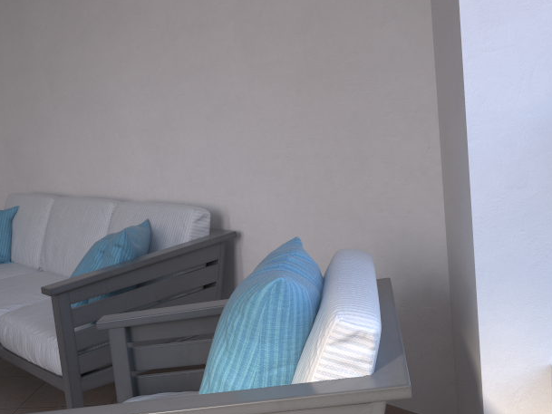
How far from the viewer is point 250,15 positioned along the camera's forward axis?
294 cm

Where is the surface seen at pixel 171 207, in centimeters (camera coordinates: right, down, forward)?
(-42, 0, 323)

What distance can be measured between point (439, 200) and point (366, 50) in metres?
0.52

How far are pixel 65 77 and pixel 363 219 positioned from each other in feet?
7.20

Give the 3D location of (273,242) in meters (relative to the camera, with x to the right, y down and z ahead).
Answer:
(-0.01, 0.13, 3.06)

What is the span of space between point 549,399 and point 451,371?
0.63 meters

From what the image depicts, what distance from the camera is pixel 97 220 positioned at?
12.1ft

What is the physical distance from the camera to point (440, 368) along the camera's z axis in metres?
2.52

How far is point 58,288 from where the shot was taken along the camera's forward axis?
8.82 feet

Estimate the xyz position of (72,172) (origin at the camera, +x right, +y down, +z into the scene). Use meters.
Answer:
(-1.11, -0.19, 4.32)

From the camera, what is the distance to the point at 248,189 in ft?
10.2

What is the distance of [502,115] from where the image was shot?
1779 millimetres

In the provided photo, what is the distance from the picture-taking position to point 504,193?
1.80m

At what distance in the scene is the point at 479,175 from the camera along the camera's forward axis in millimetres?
1802

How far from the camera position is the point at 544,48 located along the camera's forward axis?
1752mm

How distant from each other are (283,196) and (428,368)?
2.69ft

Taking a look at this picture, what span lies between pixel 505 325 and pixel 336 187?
1005 mm

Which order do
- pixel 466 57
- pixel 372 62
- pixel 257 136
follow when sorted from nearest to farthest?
1. pixel 466 57
2. pixel 372 62
3. pixel 257 136

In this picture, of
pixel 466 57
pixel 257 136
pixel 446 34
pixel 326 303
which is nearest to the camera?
pixel 326 303

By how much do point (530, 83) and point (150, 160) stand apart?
220 cm

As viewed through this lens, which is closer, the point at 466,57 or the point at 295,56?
the point at 466,57

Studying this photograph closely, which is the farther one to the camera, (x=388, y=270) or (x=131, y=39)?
(x=131, y=39)

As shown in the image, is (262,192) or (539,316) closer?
(539,316)
